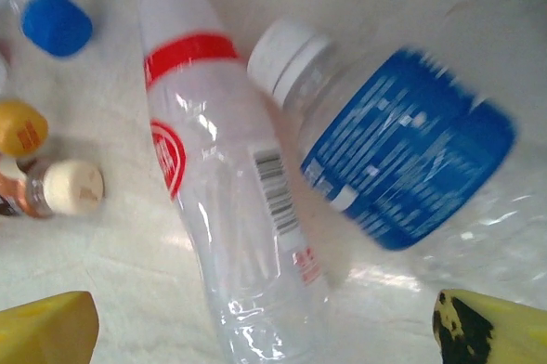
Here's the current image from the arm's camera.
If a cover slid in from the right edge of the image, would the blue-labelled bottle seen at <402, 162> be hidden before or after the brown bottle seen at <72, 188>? before
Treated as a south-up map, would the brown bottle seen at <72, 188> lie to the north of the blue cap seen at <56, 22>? yes
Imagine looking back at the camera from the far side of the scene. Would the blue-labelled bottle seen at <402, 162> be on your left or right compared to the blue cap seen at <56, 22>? left
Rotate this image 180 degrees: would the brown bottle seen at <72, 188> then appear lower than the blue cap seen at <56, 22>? no
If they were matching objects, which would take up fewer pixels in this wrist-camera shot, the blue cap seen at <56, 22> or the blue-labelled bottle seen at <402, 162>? the blue cap
